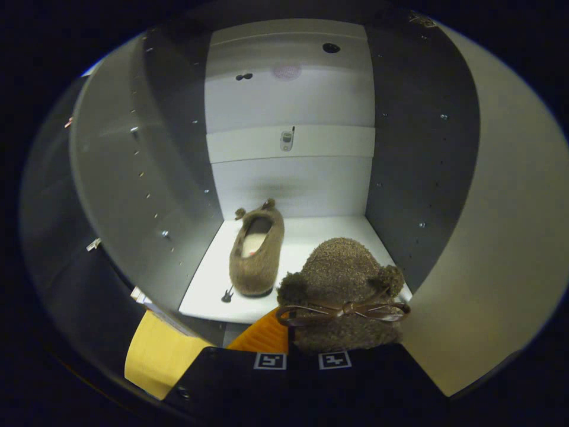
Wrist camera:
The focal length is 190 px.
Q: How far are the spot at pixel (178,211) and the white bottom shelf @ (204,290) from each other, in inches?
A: 5.8 inches
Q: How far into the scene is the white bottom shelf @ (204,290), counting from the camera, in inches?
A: 10.2 inches
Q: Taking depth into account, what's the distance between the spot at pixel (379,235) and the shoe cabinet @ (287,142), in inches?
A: 11.0 inches
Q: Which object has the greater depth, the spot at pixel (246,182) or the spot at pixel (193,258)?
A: the spot at pixel (246,182)
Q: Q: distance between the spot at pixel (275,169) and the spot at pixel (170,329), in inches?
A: 25.3 inches
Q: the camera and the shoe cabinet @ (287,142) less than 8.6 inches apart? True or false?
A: false
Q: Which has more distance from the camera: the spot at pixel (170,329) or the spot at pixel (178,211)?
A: the spot at pixel (170,329)
